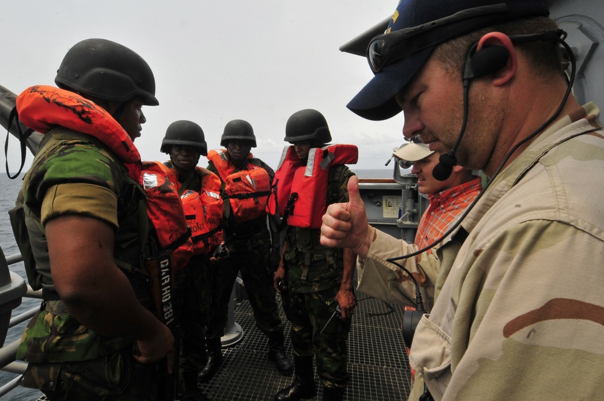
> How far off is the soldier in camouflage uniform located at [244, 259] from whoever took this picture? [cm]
217.8
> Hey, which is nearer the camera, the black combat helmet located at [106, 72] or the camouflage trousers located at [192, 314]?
black combat helmet
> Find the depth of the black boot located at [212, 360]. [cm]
199.6
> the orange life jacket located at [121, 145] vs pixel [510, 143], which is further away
orange life jacket located at [121, 145]
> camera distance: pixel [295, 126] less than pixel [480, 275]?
Nope.
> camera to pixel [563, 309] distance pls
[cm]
50.4
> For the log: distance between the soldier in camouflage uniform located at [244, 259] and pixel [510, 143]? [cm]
172.5
